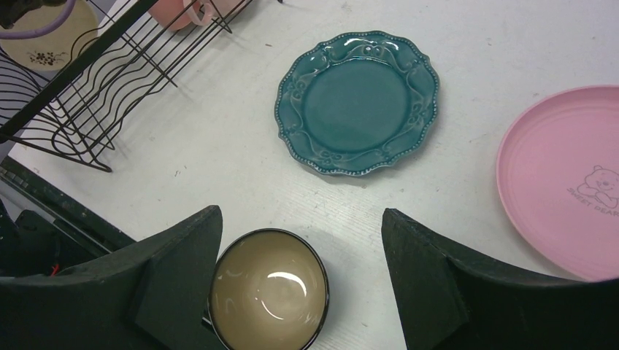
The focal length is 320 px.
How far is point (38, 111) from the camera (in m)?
0.36
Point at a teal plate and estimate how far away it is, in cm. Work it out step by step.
Position in the image: (358, 95)
Edge pixels: (276, 103), (436, 103)
Apparent size = 436 − 276 = 160 px
Real size ≈ 19.7 cm
Distance from the camera = focal length × real size / apparent size = 320 × 19.7 / 160 = 39.4 cm
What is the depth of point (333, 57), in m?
0.43
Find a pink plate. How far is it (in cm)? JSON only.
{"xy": [558, 163], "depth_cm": 32.2}
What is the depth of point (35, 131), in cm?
56.2
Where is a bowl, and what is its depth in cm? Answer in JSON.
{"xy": [269, 286], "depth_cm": 35.5}
